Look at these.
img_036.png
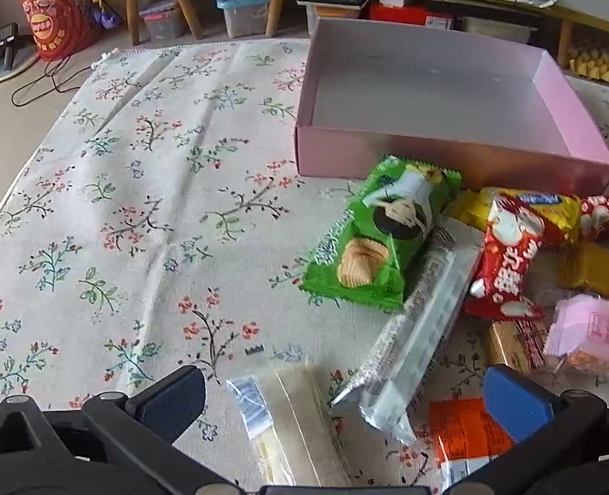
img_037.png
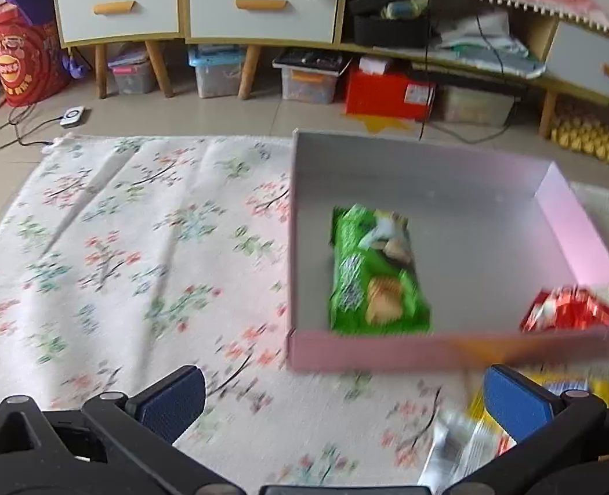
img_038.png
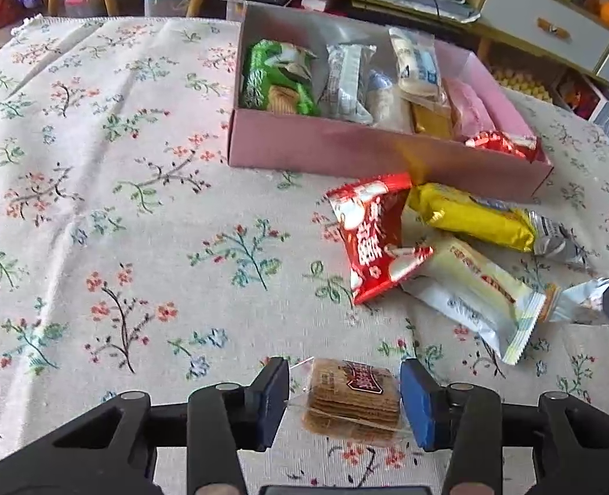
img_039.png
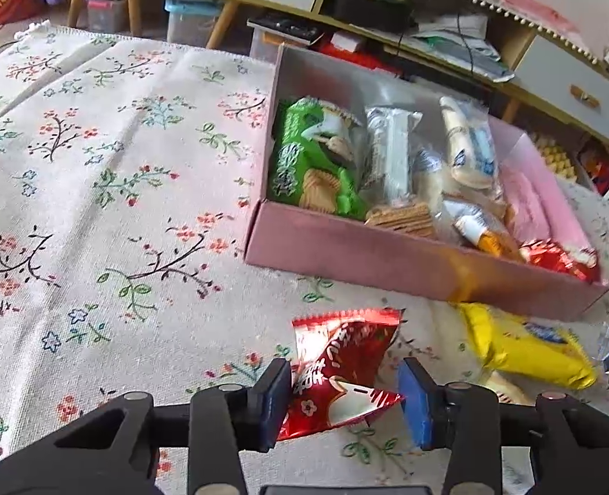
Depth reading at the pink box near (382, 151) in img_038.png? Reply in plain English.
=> The picture puts the pink box near (382, 151) in img_038.png at a depth of 282 mm.
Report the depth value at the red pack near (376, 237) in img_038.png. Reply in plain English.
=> The z-distance from the camera to the red pack near (376, 237) in img_038.png is 232 mm.
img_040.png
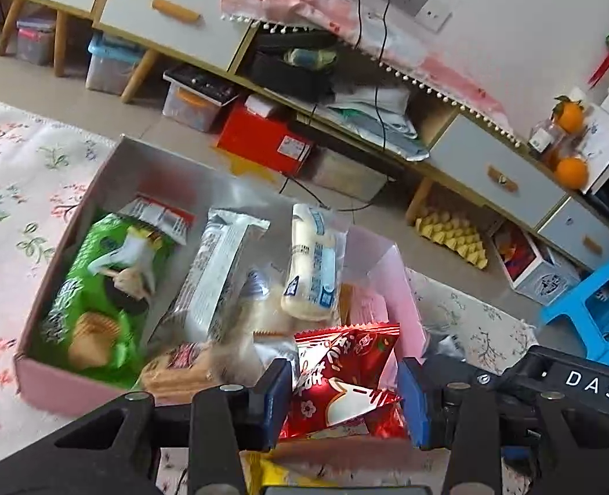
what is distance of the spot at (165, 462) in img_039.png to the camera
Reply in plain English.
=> Relative to the camera, the spot at (165, 462) in img_039.png sits at a depth of 153 mm.
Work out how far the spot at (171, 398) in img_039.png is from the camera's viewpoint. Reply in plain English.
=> The distance between the lens and the spot at (171, 398) in img_039.png is 171 mm.
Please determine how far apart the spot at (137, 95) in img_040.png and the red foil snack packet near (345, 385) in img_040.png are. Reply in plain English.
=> As the crow flies, the spot at (137, 95) in img_040.png to the red foil snack packet near (345, 385) in img_040.png is 1132 mm.
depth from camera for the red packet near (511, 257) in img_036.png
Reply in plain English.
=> From the lens, the red packet near (511, 257) in img_036.png is about 225 mm away.
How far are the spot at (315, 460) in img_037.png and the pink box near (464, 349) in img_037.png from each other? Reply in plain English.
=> The distance from the spot at (315, 460) in img_037.png to the pink box near (464, 349) in img_037.png is 108 mm.
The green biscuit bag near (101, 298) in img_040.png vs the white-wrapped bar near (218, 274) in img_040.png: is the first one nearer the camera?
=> Yes
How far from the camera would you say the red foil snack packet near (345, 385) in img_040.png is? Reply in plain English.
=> Relative to the camera, the red foil snack packet near (345, 385) in img_040.png sits at a depth of 139 mm.
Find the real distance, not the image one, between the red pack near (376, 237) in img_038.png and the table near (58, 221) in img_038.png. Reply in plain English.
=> Between the red pack near (376, 237) in img_038.png and the table near (58, 221) in img_038.png, the distance is 187 mm.
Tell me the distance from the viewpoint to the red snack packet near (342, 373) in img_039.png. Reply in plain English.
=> From where the picture was taken, the red snack packet near (342, 373) in img_039.png is about 146 mm away.
